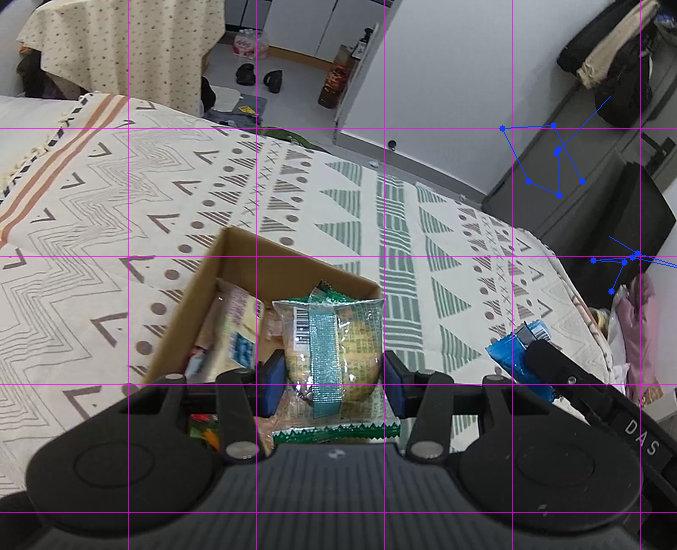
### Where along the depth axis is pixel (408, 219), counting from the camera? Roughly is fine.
53 centimetres.

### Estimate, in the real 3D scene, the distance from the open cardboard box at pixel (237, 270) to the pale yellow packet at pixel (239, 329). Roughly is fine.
6 centimetres.

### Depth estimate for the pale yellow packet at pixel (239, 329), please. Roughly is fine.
26 centimetres.

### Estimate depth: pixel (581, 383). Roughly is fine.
12 centimetres.

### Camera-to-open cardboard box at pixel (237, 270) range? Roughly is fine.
30 centimetres.

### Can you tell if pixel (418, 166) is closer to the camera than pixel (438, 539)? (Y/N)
N.

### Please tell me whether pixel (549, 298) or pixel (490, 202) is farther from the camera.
Pixel (490, 202).

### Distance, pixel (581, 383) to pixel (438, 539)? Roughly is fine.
14 centimetres.

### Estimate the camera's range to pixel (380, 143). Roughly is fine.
150 centimetres.

